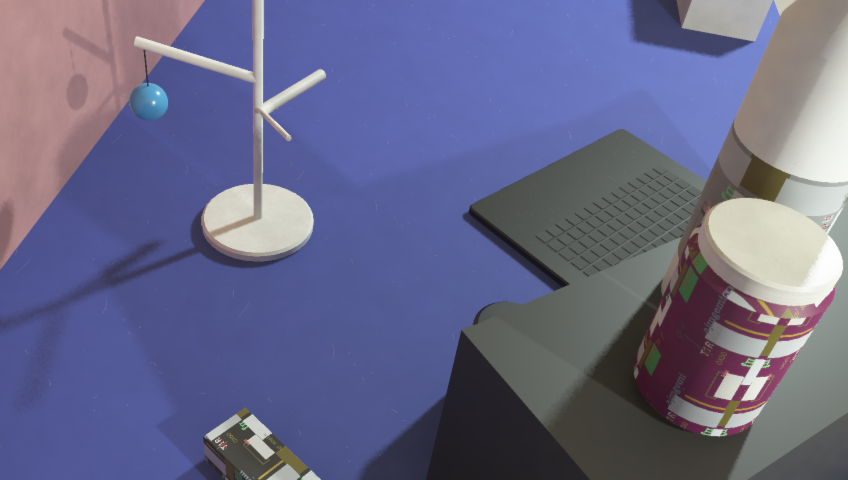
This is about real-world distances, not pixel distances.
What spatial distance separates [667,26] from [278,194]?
869 mm

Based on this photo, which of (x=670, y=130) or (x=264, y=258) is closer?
(x=264, y=258)

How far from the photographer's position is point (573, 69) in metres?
1.388

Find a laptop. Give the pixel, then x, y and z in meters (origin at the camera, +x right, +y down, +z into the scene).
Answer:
[593, 207], at (0.219, -0.042, 1.102)

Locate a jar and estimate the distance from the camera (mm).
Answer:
[736,314], 494 mm

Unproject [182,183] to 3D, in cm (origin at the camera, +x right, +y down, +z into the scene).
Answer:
(-29.8, -7.0, 105.3)

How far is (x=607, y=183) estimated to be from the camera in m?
1.147

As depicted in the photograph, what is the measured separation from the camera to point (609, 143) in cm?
121.9

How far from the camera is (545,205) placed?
1.094m

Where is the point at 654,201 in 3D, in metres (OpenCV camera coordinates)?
(0.306, -0.051, 1.131)

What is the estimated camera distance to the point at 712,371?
0.526 meters

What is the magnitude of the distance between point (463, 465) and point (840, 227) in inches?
15.79

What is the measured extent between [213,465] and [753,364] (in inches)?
18.81

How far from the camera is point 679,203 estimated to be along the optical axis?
1.133 meters

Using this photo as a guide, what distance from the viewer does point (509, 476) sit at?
2.021 feet

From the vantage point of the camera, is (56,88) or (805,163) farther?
(56,88)

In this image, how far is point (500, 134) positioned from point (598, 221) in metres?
0.220

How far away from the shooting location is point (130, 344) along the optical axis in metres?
0.859

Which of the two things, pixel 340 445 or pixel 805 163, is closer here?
pixel 805 163
